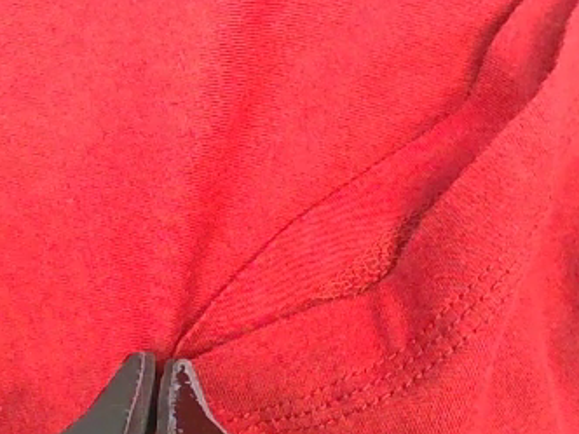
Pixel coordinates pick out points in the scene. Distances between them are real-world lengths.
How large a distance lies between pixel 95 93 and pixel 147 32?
18 millimetres

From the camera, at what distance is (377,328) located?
6.18 inches

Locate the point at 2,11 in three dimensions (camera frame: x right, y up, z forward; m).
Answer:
(-0.065, 0.047, 0.150)

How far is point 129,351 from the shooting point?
0.149 m

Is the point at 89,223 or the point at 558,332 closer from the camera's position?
the point at 89,223

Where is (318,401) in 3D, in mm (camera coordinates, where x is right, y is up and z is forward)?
(6, -40, 148)

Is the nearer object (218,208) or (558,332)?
(218,208)

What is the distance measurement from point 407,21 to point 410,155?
1.32 inches

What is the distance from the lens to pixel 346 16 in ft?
0.560

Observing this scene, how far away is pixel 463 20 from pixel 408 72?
0.064 feet

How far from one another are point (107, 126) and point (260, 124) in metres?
0.036

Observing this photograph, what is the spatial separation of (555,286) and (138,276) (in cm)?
10.4

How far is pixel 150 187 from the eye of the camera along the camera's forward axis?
0.499 ft

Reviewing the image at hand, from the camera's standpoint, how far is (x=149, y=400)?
4.47 inches

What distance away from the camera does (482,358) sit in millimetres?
158

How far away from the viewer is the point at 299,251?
0.159 meters

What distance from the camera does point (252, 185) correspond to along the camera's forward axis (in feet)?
0.525

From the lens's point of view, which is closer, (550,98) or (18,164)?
(18,164)

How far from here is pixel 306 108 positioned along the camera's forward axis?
166 mm

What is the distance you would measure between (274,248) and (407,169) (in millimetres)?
37

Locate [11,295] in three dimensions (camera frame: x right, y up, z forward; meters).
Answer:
(-0.063, -0.018, 0.147)
